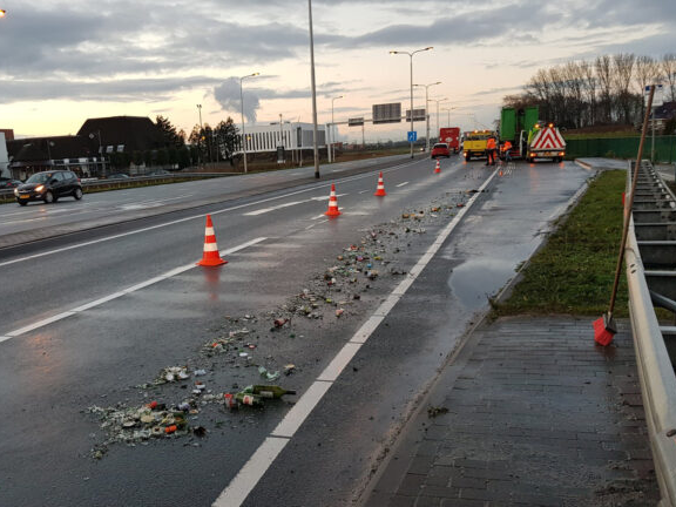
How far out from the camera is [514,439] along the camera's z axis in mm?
3982

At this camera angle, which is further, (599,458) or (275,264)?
(275,264)

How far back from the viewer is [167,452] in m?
4.04

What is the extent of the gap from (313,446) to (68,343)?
3.50 meters

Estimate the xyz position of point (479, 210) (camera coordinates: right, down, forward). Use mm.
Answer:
(3849, -1172, 17457)

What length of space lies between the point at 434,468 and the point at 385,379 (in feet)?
5.49

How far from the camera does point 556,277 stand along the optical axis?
8.36 metres

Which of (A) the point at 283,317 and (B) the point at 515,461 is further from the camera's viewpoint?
(A) the point at 283,317

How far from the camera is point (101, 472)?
3775mm

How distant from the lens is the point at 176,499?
3.48m

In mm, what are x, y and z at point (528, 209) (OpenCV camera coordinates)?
(5142, -1192, 17373)

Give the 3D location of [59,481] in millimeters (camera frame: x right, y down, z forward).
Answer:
(-1675, 1373, 3668)

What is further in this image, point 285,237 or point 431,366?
point 285,237

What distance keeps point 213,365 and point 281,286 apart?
325 cm

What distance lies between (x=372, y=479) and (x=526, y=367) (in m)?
2.13

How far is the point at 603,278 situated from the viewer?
320 inches

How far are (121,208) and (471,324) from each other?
18.8 meters

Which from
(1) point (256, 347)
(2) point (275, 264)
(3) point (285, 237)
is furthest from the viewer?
(3) point (285, 237)

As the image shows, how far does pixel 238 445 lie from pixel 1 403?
84.9 inches

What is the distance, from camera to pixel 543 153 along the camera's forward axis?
1617 inches

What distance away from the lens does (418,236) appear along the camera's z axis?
13.2 metres

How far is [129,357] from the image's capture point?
5921 mm

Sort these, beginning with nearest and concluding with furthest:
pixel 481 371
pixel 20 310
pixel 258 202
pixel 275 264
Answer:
pixel 481 371 → pixel 20 310 → pixel 275 264 → pixel 258 202
